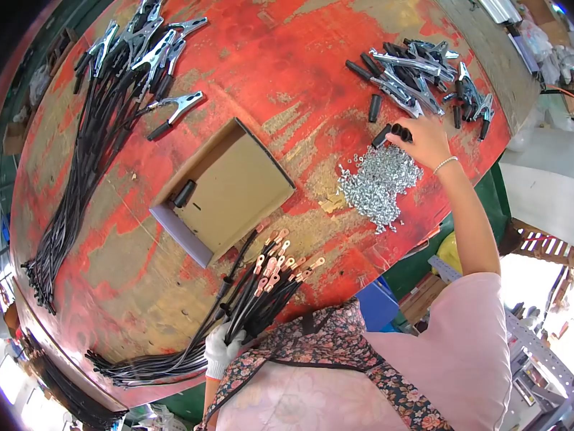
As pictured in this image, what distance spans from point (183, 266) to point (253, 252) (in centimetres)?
17.9

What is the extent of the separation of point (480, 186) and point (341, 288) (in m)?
1.490

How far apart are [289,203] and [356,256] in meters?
0.197

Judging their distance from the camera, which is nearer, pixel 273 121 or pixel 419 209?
pixel 273 121

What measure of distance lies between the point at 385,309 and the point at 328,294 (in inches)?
15.60

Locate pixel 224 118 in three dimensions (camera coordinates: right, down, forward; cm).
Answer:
(-12.5, -19.2, 39.4)

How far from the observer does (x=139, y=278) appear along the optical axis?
466 mm

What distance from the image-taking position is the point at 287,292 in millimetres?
481

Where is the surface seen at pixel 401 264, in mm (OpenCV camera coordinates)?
(761, 317, 1297)

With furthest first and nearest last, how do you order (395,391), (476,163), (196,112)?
(476,163) > (196,112) > (395,391)

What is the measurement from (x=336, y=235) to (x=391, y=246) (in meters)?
0.148

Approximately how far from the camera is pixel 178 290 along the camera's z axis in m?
0.482

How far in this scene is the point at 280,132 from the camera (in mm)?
409

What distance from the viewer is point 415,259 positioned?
1.320 m

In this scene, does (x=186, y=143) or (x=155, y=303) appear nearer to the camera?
(x=186, y=143)

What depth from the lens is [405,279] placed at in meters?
1.342

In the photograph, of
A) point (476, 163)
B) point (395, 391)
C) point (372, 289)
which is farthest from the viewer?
point (372, 289)

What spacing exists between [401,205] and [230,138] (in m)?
0.398

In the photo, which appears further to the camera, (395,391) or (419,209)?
(419,209)

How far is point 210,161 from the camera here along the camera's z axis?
41.5 centimetres

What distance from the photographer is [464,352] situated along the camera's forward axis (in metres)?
0.145

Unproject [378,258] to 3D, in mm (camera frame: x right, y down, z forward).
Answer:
(219, 102, 487)

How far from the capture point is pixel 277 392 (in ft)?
0.602
